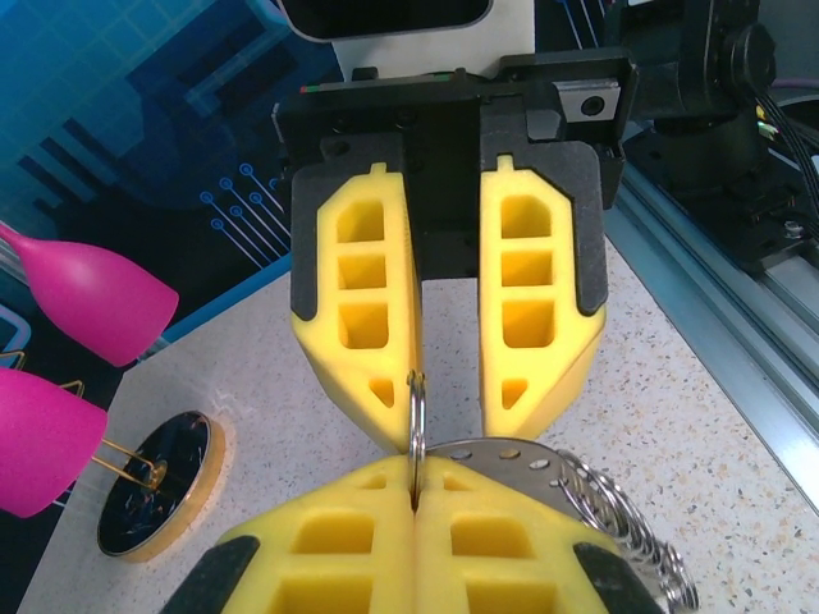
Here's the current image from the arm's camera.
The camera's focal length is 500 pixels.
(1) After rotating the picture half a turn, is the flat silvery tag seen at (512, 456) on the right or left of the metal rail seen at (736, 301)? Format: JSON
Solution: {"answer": "right"}
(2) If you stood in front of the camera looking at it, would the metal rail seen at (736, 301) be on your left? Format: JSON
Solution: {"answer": "yes"}
